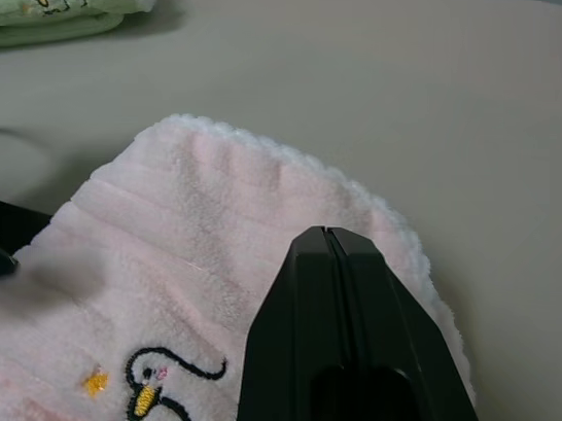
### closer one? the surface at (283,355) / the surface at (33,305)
The surface at (283,355).

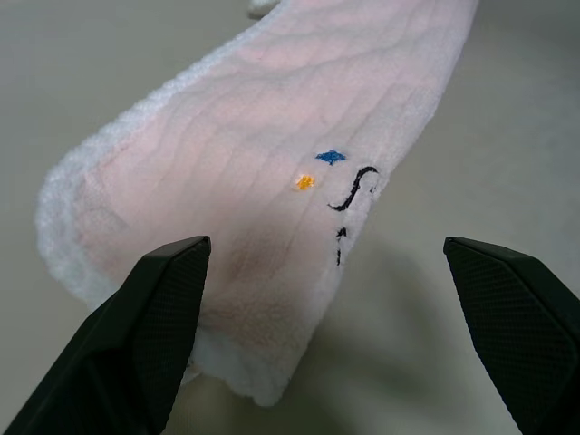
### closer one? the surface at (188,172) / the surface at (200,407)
The surface at (200,407).

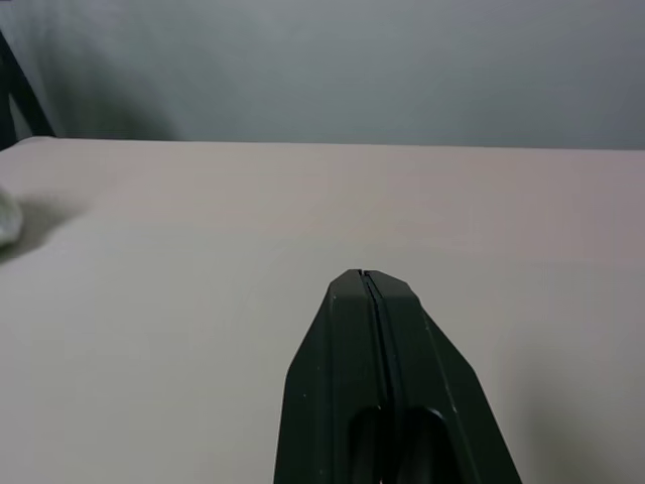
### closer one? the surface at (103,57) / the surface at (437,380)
The surface at (437,380).

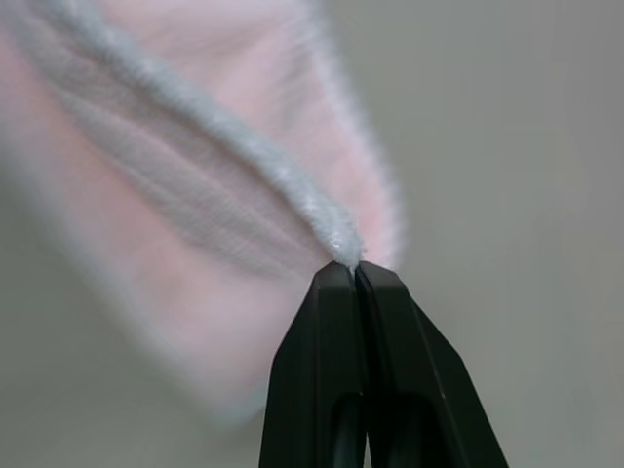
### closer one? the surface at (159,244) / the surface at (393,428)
The surface at (393,428).

